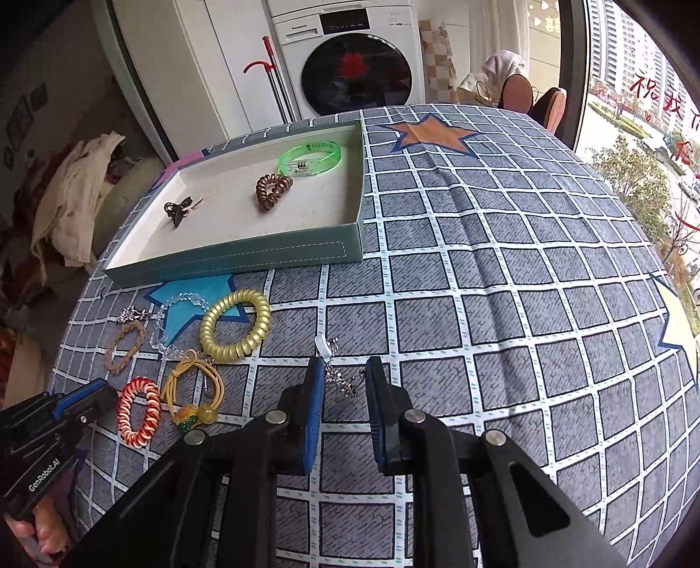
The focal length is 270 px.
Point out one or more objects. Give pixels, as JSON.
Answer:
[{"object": "coil bracelet", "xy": [139, 410]}]

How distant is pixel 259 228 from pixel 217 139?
972 millimetres

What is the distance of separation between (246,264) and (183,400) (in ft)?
0.373

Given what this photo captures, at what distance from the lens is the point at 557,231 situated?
0.175m

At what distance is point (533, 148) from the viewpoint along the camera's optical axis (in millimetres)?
261

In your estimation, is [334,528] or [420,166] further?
[420,166]

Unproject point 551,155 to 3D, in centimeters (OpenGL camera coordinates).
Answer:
(28.8, 19.7, -24.7)

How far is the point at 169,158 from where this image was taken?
0.899m

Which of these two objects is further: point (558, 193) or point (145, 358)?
point (558, 193)

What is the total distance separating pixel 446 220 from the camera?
202 mm

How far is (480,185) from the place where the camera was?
224 mm

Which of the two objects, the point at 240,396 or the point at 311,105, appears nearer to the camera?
the point at 240,396

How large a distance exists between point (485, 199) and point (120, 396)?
35.5 cm

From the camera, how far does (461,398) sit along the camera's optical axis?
12.6 centimetres

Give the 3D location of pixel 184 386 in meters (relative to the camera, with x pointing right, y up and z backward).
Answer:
(-0.111, -0.062, -0.159)

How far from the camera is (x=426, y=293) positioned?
16.6 cm

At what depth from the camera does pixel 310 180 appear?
0.265 m

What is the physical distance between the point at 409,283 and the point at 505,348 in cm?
7.5
